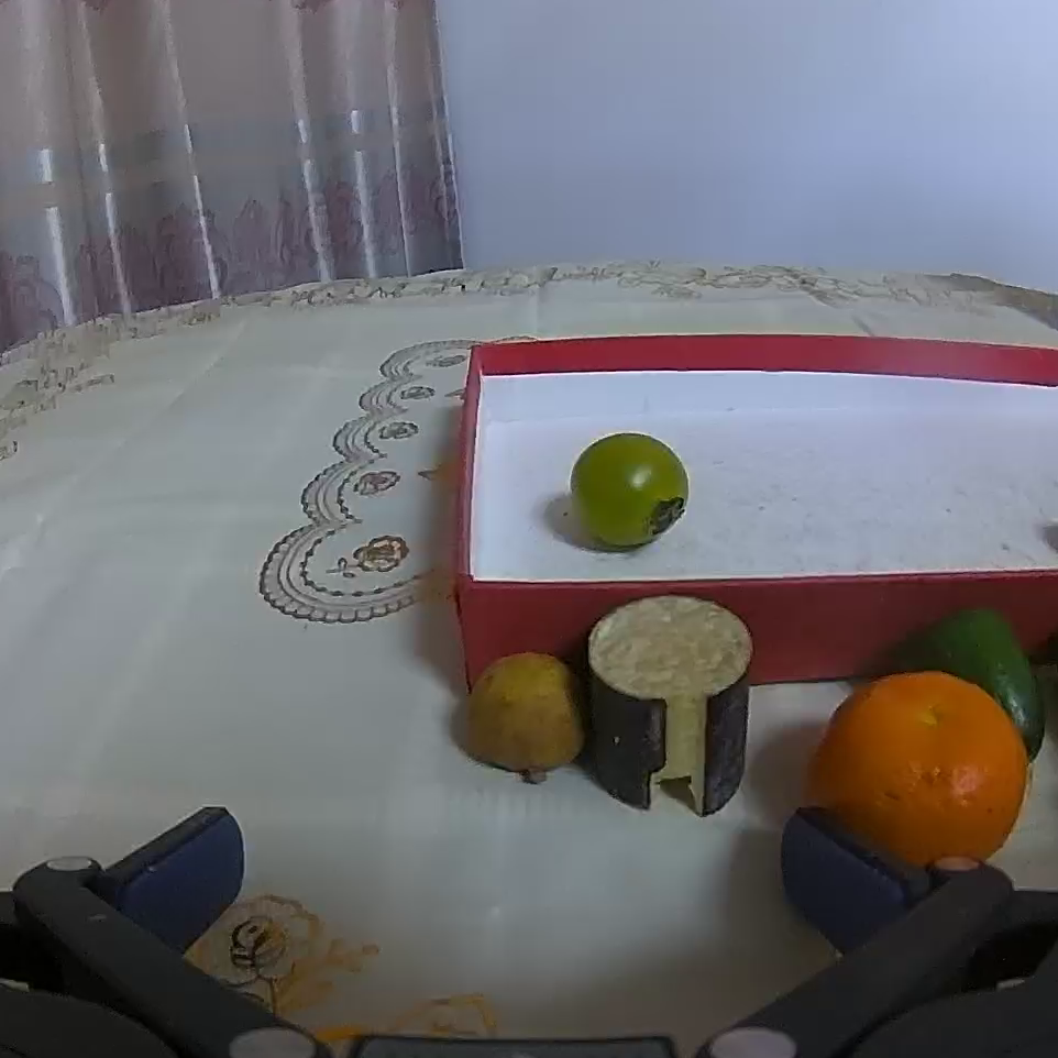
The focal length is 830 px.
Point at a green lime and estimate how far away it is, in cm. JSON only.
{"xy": [631, 486], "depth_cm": 23.9}
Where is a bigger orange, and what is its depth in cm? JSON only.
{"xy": [918, 764], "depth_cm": 13.8}
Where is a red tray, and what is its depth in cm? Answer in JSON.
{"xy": [875, 486], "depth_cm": 28.7}
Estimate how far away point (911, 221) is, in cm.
100.0
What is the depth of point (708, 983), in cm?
13.5
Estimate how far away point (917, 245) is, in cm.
101.7
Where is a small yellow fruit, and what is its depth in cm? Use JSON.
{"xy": [527, 709], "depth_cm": 17.4}
